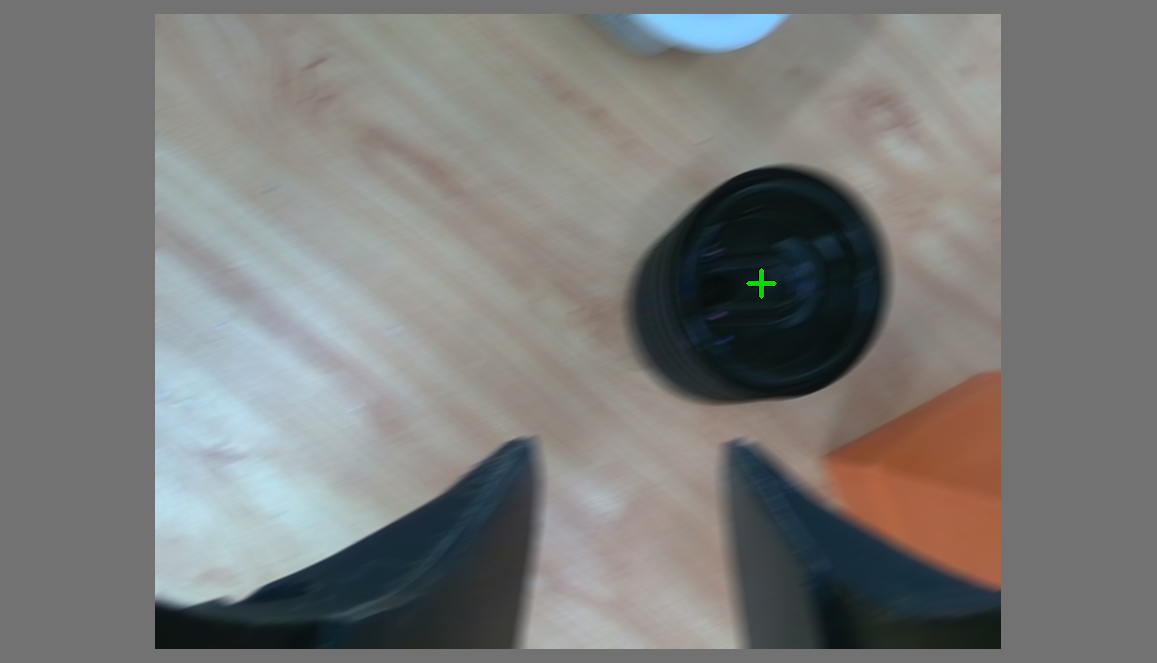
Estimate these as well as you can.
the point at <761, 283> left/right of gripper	Right.
